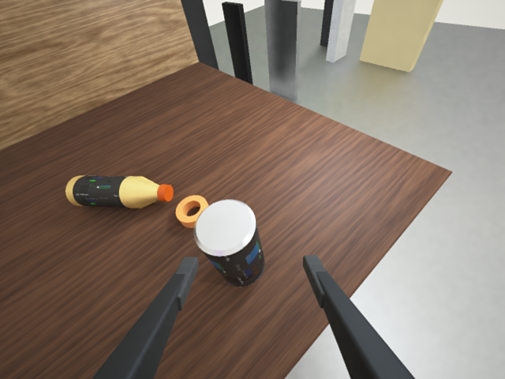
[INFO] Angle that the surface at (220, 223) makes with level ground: 0°
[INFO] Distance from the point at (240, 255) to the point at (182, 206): 19.7 centimetres
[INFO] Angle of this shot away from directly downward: 39°
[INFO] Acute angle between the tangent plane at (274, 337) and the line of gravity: 90°
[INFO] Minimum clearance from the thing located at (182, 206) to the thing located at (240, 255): 6.7 centimetres
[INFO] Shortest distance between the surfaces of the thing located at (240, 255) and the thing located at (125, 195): 13.9 centimetres
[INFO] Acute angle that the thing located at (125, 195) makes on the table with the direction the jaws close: 8°
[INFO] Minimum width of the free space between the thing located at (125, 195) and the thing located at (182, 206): 2.1 centimetres
